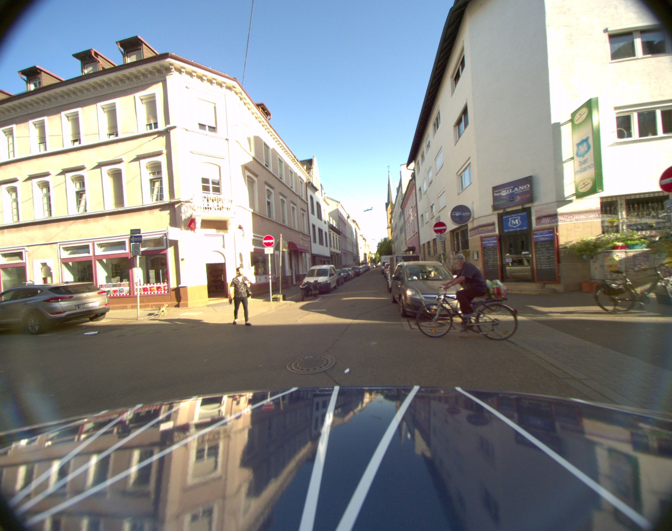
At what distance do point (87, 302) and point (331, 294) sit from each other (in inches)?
430

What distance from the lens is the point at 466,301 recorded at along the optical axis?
439 cm

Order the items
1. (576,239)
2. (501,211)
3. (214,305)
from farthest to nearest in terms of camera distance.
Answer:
1. (214,305)
2. (501,211)
3. (576,239)

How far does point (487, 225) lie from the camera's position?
34.2 ft

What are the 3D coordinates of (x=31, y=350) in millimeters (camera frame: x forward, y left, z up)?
(6182, 8020, -2157)

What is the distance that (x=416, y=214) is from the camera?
93.5 ft

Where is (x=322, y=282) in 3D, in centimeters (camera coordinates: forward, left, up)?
(1454, 94, -88)

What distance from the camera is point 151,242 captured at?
13.4 metres

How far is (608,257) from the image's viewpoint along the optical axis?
7.86 m

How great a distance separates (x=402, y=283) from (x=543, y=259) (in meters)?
5.95

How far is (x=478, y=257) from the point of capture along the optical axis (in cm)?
1120

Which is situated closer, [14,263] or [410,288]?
[410,288]

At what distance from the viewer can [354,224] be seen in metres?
71.4

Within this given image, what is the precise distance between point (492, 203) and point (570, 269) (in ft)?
12.2

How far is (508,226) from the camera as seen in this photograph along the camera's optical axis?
9.77 m

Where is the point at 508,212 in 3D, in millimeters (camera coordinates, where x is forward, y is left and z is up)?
(9733, -7071, 2306)

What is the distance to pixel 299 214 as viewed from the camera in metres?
22.6

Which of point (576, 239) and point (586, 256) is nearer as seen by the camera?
point (586, 256)

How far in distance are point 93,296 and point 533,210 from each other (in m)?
16.8

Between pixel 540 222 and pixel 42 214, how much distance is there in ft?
79.9

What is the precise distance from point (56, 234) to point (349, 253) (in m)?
48.1

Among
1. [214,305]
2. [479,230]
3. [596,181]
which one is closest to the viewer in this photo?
[596,181]
